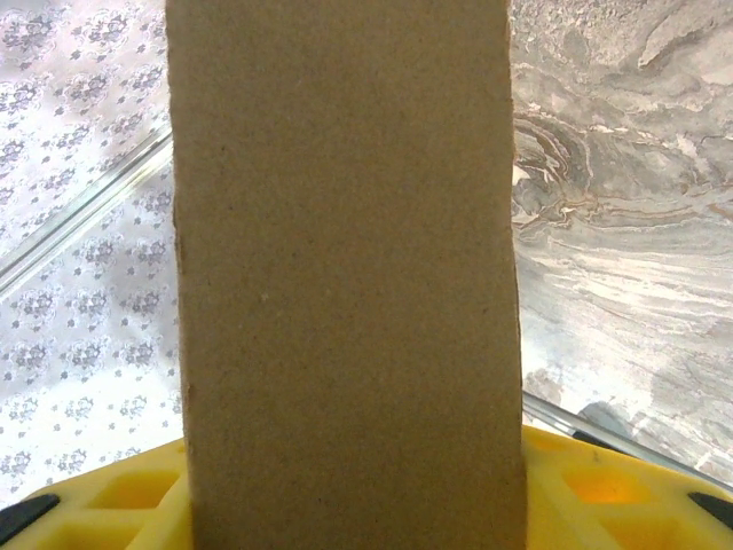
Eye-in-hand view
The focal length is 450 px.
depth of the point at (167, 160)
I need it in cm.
77.1 centimeters
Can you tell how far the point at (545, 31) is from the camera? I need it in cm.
16.4 centimeters
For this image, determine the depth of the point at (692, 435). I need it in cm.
31.9 centimeters
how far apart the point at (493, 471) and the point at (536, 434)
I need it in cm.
2.0 centimeters
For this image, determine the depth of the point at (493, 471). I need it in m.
0.067 meters
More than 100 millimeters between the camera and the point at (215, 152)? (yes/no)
No
